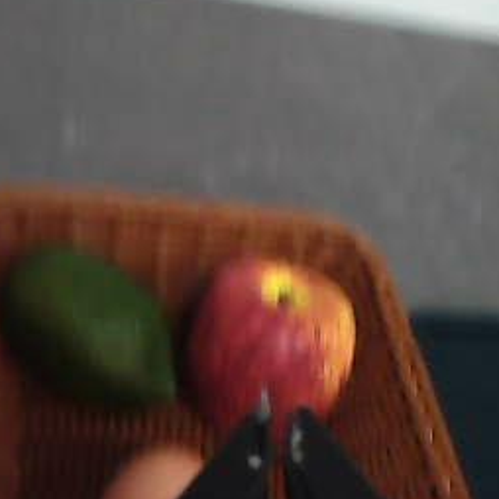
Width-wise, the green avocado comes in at 7 cm.
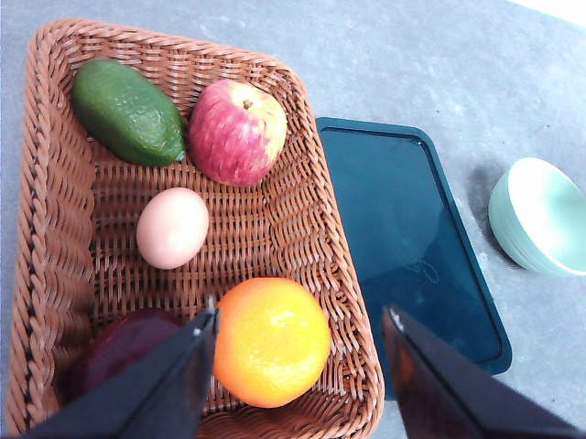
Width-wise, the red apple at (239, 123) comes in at 7 cm.
